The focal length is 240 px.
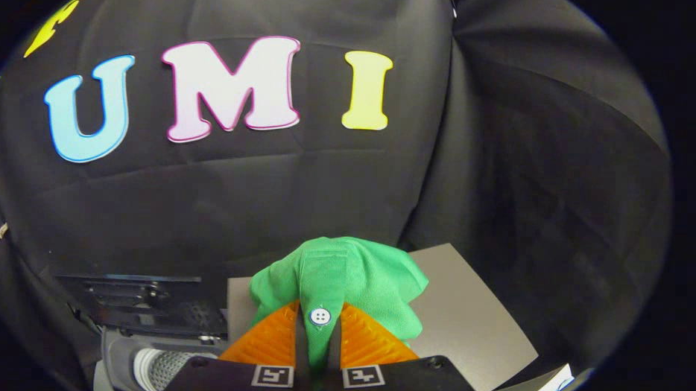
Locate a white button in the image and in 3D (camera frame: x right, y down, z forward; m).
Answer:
[320,316], at (-0.012, 0.070, 0.108)

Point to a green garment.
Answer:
(363, 277)

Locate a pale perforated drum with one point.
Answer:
(161, 368)

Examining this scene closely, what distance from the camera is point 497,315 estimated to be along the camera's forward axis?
0.254 m

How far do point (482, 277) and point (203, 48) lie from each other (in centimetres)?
121.9

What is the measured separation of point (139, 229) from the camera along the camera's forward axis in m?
0.523

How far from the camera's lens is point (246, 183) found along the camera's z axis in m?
0.648

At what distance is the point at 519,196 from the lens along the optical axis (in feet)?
2.049

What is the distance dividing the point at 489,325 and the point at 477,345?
1.61 inches

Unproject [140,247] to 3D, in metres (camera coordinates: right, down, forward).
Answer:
(-0.645, 0.182, 0.541)

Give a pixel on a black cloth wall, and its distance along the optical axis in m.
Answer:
(288,180), 0.707 m

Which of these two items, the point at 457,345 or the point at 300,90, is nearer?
the point at 457,345

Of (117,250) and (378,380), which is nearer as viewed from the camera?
(378,380)

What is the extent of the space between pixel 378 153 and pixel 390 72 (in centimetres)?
31.4

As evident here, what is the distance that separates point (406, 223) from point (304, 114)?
0.681 metres

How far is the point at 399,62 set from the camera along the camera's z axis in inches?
25.90

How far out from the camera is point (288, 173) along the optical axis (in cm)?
69.9

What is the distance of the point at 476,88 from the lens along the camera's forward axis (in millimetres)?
668

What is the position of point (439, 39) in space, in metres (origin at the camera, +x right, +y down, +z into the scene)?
(0.339, -0.631, 0.639)

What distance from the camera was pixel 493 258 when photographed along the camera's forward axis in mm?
738

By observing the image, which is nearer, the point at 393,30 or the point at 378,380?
the point at 378,380
